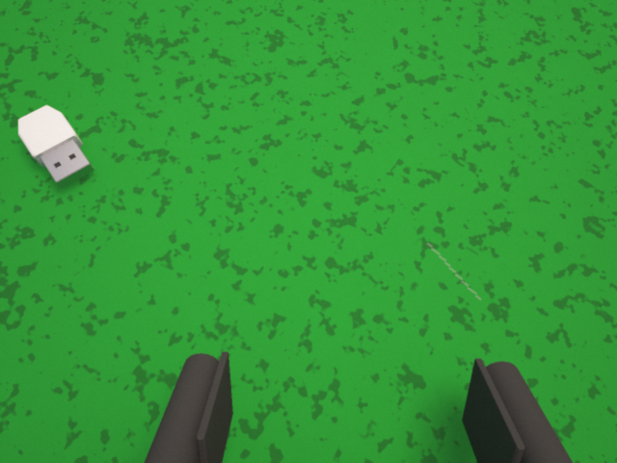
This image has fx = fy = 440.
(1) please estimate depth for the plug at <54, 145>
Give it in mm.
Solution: Estimated at 148 mm.
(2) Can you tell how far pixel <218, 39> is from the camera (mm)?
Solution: Around 178 mm.
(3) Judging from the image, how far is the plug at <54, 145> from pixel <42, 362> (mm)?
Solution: Straight line: 70 mm.
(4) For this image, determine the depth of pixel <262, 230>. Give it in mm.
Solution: Around 147 mm.
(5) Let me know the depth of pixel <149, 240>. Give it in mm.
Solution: It's 144 mm away.
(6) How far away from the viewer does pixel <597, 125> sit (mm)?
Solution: The camera is 170 mm from pixel <597, 125>.
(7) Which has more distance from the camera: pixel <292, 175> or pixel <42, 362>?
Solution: My answer is pixel <292, 175>.
